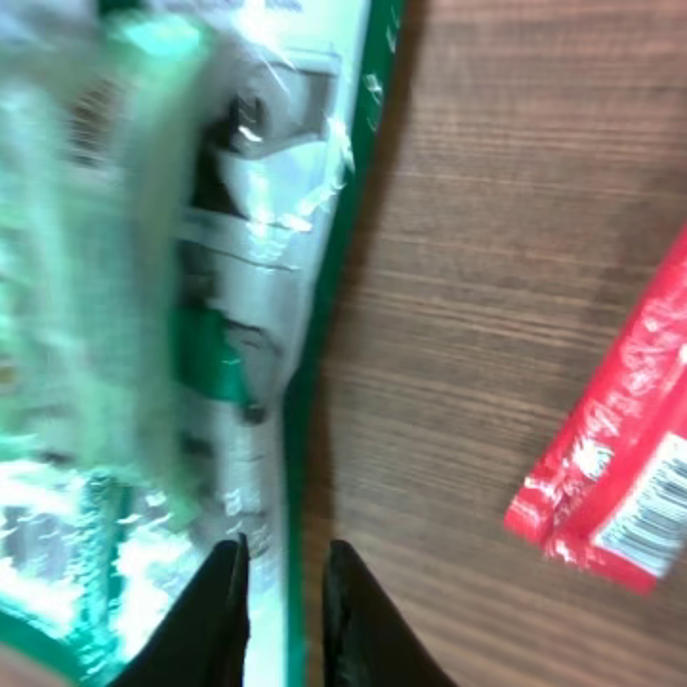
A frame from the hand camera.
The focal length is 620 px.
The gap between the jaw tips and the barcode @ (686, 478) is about 8.5 cm.
